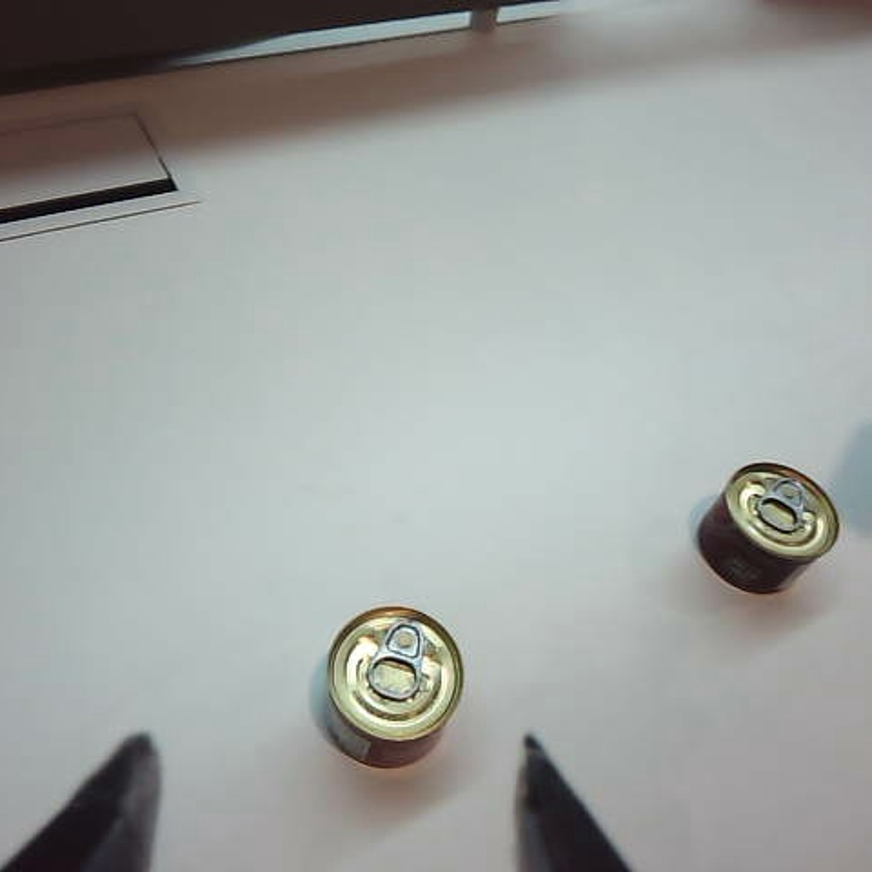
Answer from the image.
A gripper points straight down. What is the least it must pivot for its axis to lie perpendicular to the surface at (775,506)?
3°.
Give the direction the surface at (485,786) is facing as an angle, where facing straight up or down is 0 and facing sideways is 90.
0°.
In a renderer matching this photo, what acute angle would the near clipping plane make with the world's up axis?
51°.
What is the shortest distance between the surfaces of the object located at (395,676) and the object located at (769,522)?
6.2 in.
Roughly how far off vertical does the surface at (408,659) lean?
84°.
